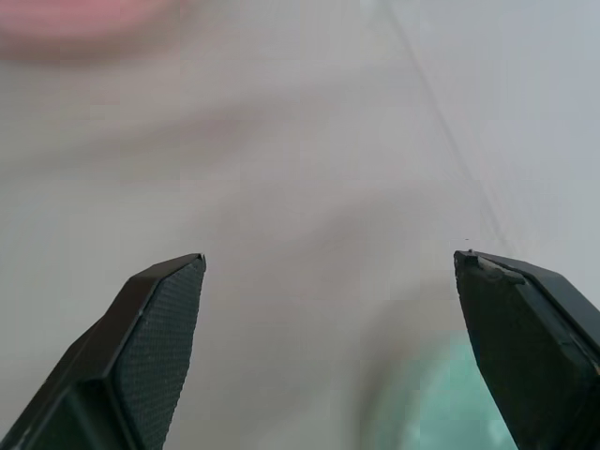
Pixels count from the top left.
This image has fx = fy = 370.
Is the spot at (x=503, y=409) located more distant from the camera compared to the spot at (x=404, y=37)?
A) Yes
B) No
B)
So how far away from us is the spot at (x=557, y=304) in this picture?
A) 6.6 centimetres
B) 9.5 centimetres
A)
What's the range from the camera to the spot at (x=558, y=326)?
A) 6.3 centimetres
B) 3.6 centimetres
A)
